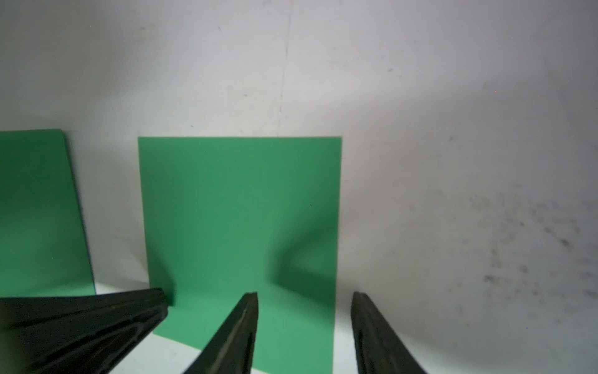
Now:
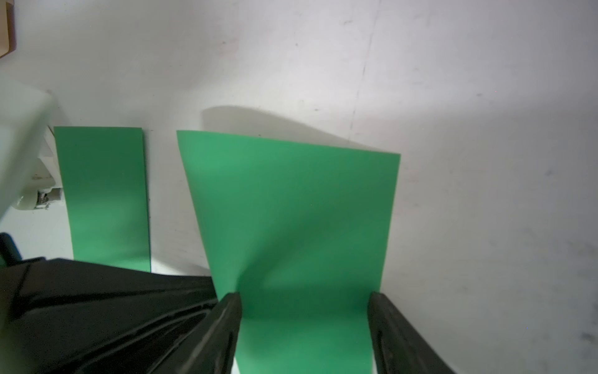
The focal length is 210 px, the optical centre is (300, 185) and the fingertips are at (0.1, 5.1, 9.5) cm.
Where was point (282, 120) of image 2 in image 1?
[212, 108]
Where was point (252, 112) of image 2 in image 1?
[180, 102]
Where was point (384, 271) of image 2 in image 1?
[338, 256]
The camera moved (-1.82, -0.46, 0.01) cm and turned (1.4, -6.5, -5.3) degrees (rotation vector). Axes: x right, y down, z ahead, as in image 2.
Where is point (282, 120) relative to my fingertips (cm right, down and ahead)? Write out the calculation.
In image 1: (212, 108)
Lens distortion: small
Corrected for the turn = (212, 108) rotated by (-1.4, 6.5, 5.3) degrees = (246, 110)
Shift in x = 246 - 282 = -36 px
Pixels from centre = 246 - 300 = -54 px
Depth = (focal length * move right - pixels from centre * move ahead) / shift = (210 * (-1.82) - (-54) * 0.01) / (-36) = (-382.2 - (-0.54)) / (-36) = -381.66 / (-36) = 10.6 cm
Right of the camera: about -1.0 cm
Down from the camera: about -3.1 cm
From the fingertips = (right, down, depth) - fingertips = (-1.0, -3.1, 10.6) - (0.1, 5.1, 9.5) = (-1.1, -8.2, 1.1) cm
Between the fingers? no
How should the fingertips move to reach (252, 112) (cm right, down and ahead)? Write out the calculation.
In image 1: (180, 102)
Lens distortion: small
Corrected for the turn = (180, 102) rotated by (-1.4, 6.5, 5.3) degrees = (218, 103)
Shift in x = 218 - 252 = -34 px
Pixels from centre = 218 - 300 = -82 px
Depth = (focal length * move right - pixels from centre * move ahead) / shift = (210 * (-1.82) - (-82) * 0.01) / (-34) = (-382.2 - (-0.82)) / (-34) = -381.38 / (-34) = 11.2 cm
Right of the camera: about -2.6 cm
Down from the camera: about -3.7 cm
From the fingertips = (right, down, depth) - fingertips = (-2.6, -3.7, 11.2) - (0.1, 5.1, 9.5) = (-2.7, -8.8, 1.7) cm
Between the fingers? no
